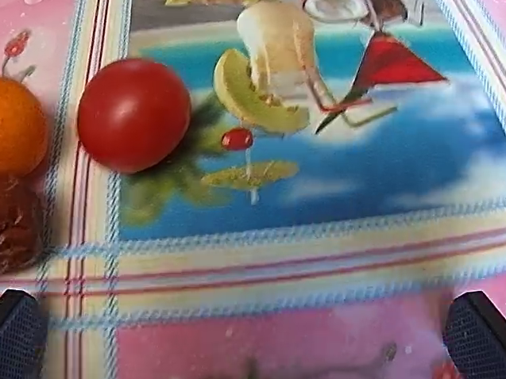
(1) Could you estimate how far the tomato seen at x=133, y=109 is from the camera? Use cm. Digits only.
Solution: 12
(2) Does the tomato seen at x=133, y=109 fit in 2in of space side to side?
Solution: Yes
